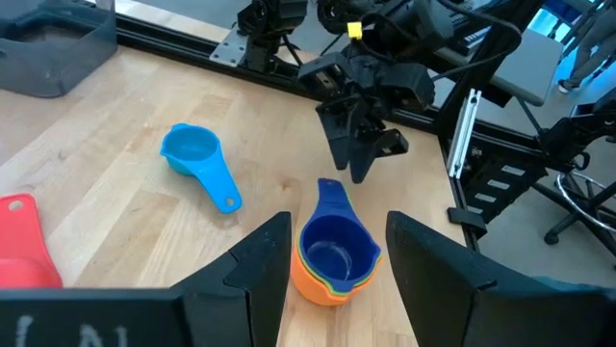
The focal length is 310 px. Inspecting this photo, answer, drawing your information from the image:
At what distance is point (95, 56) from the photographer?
471 mm

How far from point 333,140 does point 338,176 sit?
110 mm

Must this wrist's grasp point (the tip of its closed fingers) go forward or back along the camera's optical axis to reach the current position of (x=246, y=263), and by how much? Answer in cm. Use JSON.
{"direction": "back", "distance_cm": 4.0}

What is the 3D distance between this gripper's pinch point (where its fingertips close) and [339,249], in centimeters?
23.6

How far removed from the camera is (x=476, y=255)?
7.3 cm

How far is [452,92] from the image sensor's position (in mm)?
538

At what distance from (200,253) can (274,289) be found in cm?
26.7

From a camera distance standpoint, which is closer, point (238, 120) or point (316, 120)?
point (238, 120)

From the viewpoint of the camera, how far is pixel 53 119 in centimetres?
39.5

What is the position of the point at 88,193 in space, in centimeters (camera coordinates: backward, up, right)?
(-33.7, -1.8, -24.2)

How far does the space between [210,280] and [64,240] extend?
32.3 cm

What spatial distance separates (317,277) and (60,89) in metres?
0.423

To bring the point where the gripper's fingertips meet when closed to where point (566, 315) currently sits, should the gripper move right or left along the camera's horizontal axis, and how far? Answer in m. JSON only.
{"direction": "right", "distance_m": 0.023}

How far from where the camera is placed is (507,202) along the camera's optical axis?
66.5 centimetres

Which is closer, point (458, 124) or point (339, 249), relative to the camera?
point (339, 249)

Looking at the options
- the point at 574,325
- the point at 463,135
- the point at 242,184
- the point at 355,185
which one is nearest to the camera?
the point at 574,325

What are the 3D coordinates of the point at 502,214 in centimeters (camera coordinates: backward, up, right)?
(-170.4, -20.8, 105.9)

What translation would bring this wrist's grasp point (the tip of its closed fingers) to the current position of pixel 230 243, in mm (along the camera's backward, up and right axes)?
(-229, -53, -97)

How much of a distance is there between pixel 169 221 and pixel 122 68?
311 mm

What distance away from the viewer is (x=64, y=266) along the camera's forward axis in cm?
28.2

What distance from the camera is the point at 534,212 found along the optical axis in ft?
5.846

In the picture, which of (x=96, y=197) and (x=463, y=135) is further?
(x=463, y=135)

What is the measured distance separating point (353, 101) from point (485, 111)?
0.488 metres

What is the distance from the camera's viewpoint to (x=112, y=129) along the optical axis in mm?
408

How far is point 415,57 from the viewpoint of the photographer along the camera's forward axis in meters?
0.369

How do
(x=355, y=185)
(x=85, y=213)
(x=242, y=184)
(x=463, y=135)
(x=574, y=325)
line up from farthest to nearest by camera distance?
(x=463, y=135), (x=355, y=185), (x=242, y=184), (x=85, y=213), (x=574, y=325)

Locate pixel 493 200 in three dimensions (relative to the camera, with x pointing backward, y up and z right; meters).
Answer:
(-0.665, -0.052, 0.393)
